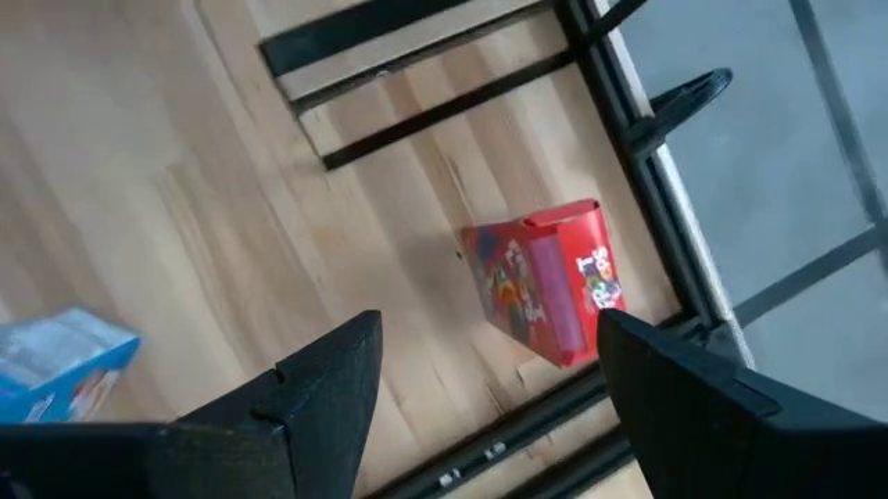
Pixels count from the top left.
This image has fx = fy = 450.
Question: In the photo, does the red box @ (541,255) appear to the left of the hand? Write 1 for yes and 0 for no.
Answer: 0

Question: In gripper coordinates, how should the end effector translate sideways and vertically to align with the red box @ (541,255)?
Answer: Right by 3.2 centimeters and down by 2.1 centimeters.

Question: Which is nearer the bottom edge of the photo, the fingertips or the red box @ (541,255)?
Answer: The fingertips.

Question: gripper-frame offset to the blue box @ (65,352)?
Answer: Left by 20.2 centimeters, down by 6.9 centimeters and forward by 9.2 centimeters.

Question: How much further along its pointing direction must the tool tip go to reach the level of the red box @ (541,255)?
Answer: Approx. 10.2 centimeters.

